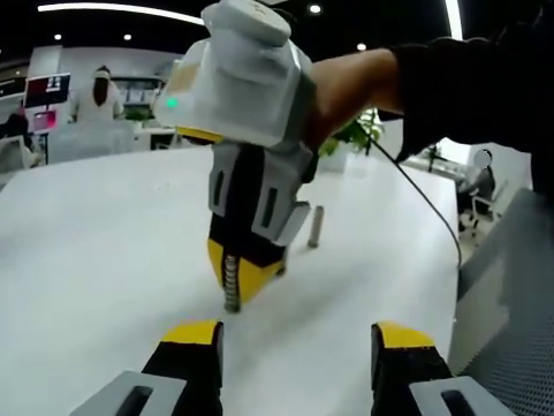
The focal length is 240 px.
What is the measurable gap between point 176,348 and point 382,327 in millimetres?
88

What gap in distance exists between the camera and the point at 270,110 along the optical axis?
0.111 m

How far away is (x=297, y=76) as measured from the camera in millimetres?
112

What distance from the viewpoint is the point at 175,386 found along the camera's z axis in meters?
0.056

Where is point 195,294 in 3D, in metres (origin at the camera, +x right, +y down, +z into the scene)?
(-0.080, 0.082, 0.215)

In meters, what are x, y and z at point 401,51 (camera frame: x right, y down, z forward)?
(0.099, -0.132, 0.152)

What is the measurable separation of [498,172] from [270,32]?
437.1cm

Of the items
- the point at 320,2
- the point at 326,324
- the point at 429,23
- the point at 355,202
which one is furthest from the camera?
the point at 320,2

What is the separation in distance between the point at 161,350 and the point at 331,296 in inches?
7.46

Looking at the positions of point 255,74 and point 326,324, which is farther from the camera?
point 326,324

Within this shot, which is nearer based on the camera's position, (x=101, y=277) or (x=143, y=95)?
(x=101, y=277)

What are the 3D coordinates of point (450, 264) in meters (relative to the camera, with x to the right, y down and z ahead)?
(0.272, 0.090, 0.306)

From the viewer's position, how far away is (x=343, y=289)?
0.246m

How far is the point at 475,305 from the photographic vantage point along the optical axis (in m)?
0.197

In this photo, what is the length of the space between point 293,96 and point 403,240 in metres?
0.359

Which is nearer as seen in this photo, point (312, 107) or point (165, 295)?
point (312, 107)

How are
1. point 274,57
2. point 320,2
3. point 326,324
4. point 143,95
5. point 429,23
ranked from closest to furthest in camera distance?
point 274,57 < point 326,324 < point 429,23 < point 320,2 < point 143,95

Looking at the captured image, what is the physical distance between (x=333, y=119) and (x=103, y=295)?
0.833 feet

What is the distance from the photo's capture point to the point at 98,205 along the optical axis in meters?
0.379

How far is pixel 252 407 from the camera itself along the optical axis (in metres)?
0.114

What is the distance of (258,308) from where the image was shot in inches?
8.21

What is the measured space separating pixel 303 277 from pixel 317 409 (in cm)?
15.8

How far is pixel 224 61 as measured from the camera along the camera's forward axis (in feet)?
0.287
